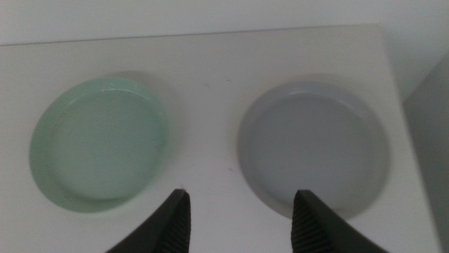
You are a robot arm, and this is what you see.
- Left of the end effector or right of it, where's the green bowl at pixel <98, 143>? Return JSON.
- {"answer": "left"}
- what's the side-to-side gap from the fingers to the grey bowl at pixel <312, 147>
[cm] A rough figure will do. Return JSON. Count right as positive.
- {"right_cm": 11}
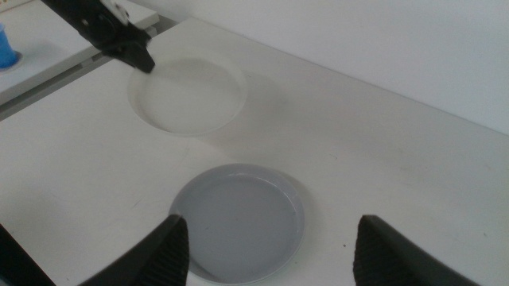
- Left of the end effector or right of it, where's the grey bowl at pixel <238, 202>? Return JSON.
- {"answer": "left"}
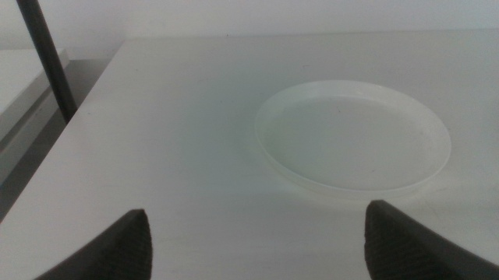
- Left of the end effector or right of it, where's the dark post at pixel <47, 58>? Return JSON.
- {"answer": "left"}
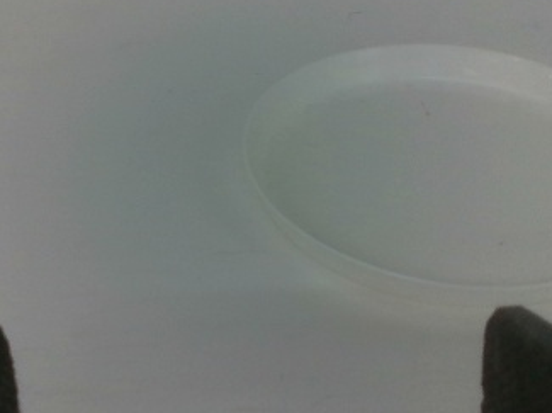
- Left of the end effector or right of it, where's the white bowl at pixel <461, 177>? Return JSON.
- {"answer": "right"}
